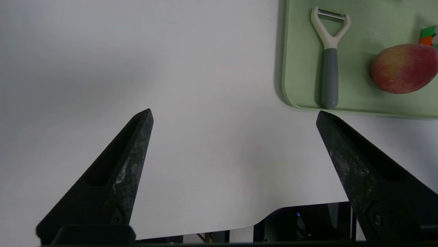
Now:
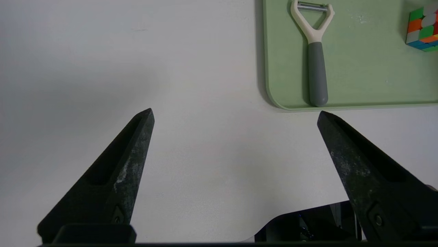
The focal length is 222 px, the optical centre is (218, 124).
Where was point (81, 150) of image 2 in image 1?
[108, 126]
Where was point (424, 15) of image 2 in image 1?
[435, 33]
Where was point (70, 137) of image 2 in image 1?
[98, 113]
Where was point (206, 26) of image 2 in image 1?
[232, 23]
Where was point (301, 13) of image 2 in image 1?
[320, 20]
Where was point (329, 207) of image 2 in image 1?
[327, 208]
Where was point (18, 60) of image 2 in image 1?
[60, 38]
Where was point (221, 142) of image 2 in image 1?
[236, 133]
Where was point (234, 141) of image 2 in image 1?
[248, 134]
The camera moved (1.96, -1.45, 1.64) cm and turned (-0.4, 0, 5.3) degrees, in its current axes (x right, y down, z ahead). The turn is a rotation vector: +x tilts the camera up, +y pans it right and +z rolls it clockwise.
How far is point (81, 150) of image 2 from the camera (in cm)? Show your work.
Same point in image 1: (108, 126)
Lens distortion: small
Without the rotation = (108, 126) rotated by (0.4, 0, -5.3) degrees = (109, 135)
Parallax in x = 109 − 81 = 28 px
Pixels from centre = 109 − 218 = -109 px
Depth = (focal length × move right − pixels from centre × move ahead) / parallax = (222 × 1.96 − (-109) × 1.64) / 28 = (435.12 − (-178.76)) / 28 = 613.88 / 28 = 21.9 cm
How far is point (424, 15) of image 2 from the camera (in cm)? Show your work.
Same point in image 1: (435, 33)
Lens distortion: small
Without the rotation = (435, 33) rotated by (0.4, 0, -5.3) degrees = (426, 11)
Parallax in y = 11 − 15 = -4 px, too small to triangulate
Depth by eye ≈ 34.6 cm
